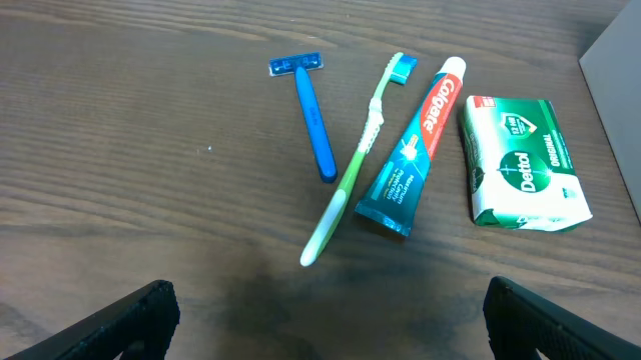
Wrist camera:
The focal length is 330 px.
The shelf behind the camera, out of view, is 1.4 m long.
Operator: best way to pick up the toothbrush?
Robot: Grip it by the middle of the handle and keep the jaws off the bristles.
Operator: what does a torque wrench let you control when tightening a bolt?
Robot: The tightening torque applied
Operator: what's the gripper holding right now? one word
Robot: Nothing
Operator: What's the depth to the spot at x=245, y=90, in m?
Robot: Close to 0.250 m.
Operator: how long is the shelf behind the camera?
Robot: 1.4 m
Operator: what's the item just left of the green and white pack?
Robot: It's a tube of Colgate toothpaste.
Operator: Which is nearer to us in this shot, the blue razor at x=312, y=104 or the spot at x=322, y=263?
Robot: The spot at x=322, y=263 sits closer.
